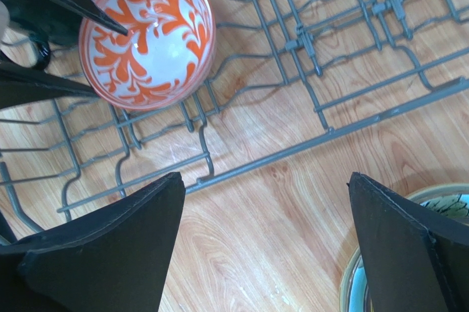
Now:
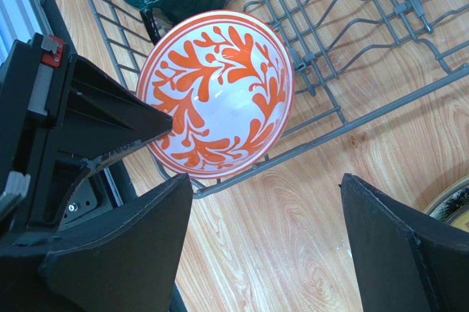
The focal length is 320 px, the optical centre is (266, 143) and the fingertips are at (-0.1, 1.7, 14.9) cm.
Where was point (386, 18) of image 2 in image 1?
[277, 53]
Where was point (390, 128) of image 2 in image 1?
[313, 156]
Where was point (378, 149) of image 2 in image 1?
[303, 180]
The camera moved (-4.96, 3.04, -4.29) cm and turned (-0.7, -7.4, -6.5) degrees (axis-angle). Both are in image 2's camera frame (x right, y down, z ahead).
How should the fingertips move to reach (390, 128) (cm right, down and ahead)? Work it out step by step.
In image 1: (313, 156)
Lens distortion: small
With the camera's turn undone = (313, 156) rotated by (0.7, 7.4, 6.5) degrees = (355, 160)
Shift in x = 355 - 390 = -35 px
Pixels from centre = 355 - 266 = 89 px
Depth = (focal length * move right - pixels from centre * move ahead) / shift = (320 * (-4.96) - 89 * (-4.29)) / (-35) = (-1587.2 - (-381.81)) / (-35) = -1205.39 / (-35) = 34.4 cm
Right of the camera = (x - centre x) * depth / focal length = (390 - 266) * 34.4 / 320 = 13.3 cm
Down from the camera = (y - centre y) * depth / focal length = (128 - 143) * 34.4 / 320 = -1.6 cm
From the fingertips = (right, down, depth) - fingertips = (13.3, -1.6, 34.4) - (-0.1, 1.7, 14.9) = (13.4, -3.3, 19.5) cm
Would closing now pinch that exact spot? no
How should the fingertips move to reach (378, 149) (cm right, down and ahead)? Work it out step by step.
In image 1: (303, 180)
Lens distortion: small
With the camera's turn undone = (303, 180) rotated by (0.7, 7.4, 6.5) degrees = (341, 183)
Shift in x = 341 - 378 = -37 px
Pixels from centre = 341 - 266 = 75 px
Depth = (focal length * move right - pixels from centre * move ahead) / shift = (320 * (-4.96) - 75 * (-4.29)) / (-37) = (-1587.2 - (-321.75)) / (-37) = -1265.45 / (-37) = 34.2 cm
Right of the camera = (x - centre x) * depth / focal length = (378 - 266) * 34.2 / 320 = 12.0 cm
Down from the camera = (y - centre y) * depth / focal length = (149 - 143) * 34.2 / 320 = 0.6 cm
From the fingertips = (right, down, depth) - fingertips = (12.0, 0.6, 34.2) - (-0.1, 1.7, 14.9) = (12.1, -1.1, 19.3) cm
Would closing now pinch that exact spot? no
